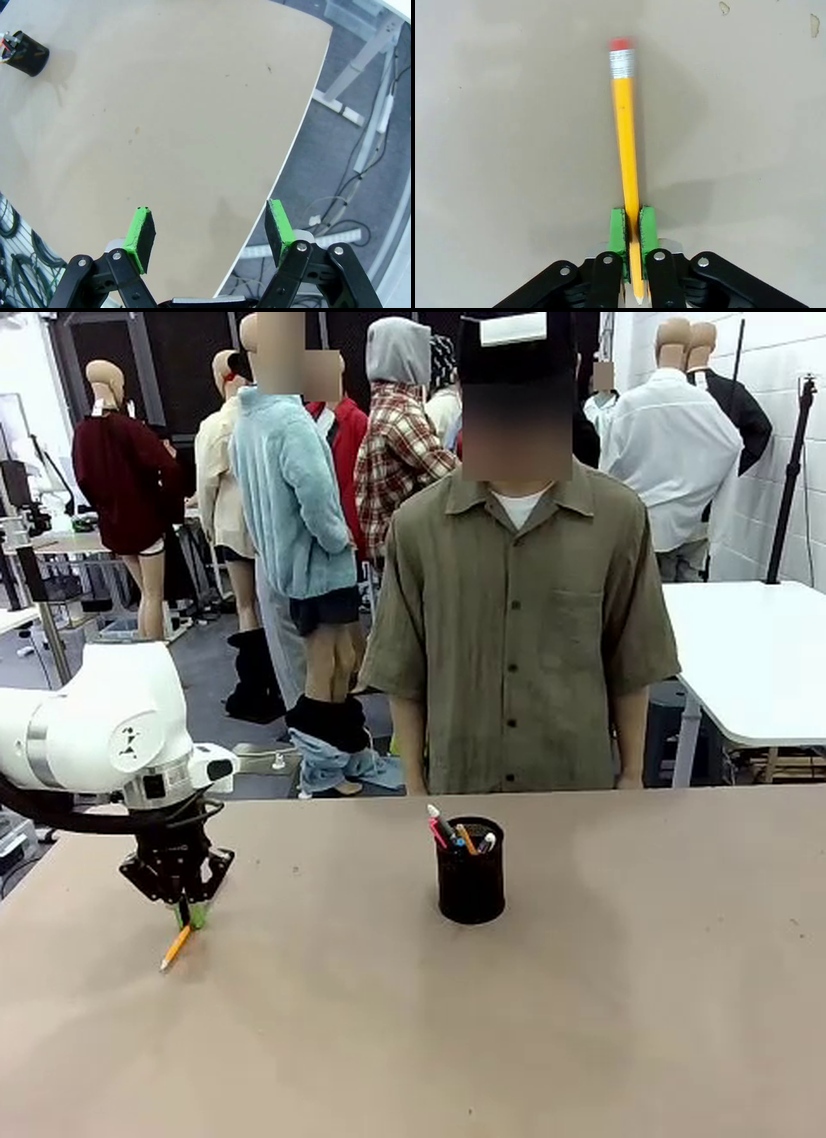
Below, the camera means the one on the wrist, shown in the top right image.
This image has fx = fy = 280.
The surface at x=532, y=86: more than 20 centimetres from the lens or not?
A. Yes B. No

B. No

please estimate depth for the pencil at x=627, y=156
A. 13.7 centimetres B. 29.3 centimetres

A. 13.7 centimetres

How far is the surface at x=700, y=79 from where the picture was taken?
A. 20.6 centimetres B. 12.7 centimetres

B. 12.7 centimetres

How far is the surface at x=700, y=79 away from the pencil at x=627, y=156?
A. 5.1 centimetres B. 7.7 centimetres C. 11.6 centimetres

A. 5.1 centimetres

